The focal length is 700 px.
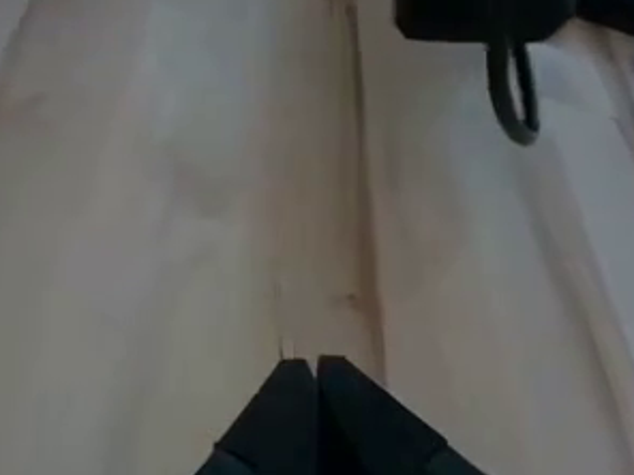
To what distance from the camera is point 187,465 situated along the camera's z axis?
161mm

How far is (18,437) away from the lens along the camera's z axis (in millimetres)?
150

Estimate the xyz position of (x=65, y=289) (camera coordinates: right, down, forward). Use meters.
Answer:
(-0.068, 0.014, 0.180)

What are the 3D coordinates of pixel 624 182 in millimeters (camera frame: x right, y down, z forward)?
(132, -23, 324)

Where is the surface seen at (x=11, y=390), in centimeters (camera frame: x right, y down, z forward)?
(-7.2, 3.6, 15.7)

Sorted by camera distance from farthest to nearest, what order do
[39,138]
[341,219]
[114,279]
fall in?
[341,219]
[39,138]
[114,279]

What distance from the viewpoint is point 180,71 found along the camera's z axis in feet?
0.864

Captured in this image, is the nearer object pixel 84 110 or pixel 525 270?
pixel 84 110

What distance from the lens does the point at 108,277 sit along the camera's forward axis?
18.9 centimetres

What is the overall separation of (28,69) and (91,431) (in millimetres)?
137

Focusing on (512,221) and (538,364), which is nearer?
(538,364)

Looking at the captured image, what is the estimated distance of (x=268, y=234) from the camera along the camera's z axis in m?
0.223

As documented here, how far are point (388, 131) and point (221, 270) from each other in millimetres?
111

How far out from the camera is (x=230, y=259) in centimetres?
20.9

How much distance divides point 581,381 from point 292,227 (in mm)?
103

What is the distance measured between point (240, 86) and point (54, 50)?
0.070 metres

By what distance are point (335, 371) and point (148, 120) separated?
6.35 inches

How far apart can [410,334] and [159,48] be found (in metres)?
0.146

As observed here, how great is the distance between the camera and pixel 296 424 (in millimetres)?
80

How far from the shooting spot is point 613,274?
274mm

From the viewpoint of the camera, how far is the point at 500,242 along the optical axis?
26.3cm

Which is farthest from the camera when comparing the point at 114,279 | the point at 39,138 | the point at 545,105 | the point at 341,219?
the point at 545,105
